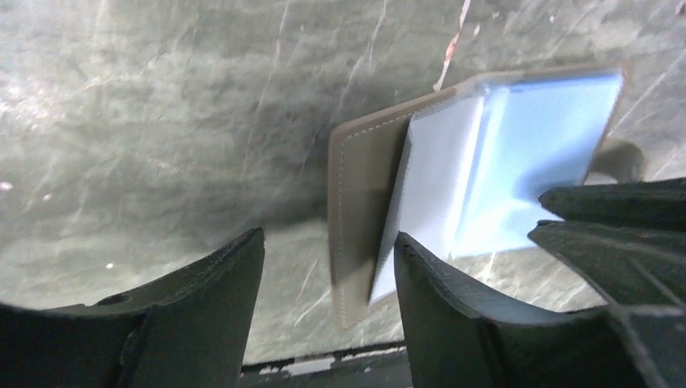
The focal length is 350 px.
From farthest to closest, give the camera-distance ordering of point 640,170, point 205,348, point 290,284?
point 640,170
point 290,284
point 205,348

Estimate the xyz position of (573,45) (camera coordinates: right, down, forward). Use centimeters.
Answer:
(10.4, -6.7, 15.5)

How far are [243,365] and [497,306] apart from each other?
175 millimetres

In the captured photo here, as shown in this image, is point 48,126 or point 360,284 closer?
point 48,126

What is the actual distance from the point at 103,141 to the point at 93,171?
1.2cm

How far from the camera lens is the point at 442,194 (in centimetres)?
16.4

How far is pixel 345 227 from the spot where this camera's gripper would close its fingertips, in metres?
0.018

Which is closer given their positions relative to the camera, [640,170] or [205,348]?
[205,348]

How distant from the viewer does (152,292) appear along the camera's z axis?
8.1cm

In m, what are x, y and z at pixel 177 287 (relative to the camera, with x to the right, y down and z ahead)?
(-0.040, 0.022, 0.085)

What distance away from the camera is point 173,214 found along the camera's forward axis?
13.6 cm

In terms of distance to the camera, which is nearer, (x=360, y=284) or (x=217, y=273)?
(x=217, y=273)

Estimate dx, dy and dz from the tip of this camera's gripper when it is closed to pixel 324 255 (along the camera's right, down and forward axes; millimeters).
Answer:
(-3, 12, 25)

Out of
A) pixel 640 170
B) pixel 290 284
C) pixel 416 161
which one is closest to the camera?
pixel 416 161

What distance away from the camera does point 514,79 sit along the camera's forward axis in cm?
14.6

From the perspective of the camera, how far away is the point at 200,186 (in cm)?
13.4

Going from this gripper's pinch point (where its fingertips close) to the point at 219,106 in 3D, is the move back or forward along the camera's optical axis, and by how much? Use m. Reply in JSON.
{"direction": "back", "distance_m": 0.029}

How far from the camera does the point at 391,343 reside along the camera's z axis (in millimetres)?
241

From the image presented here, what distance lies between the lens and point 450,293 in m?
0.083

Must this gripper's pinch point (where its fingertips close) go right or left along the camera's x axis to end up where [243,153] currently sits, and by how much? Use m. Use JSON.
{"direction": "left", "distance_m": 0.031}

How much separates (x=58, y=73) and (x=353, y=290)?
0.155 metres

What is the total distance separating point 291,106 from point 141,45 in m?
0.050

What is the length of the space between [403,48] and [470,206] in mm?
85

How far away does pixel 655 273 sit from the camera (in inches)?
5.31

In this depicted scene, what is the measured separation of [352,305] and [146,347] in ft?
0.486

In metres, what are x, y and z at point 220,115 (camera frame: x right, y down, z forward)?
(-0.043, -0.028, 0.122)

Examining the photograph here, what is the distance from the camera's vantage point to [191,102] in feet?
0.382
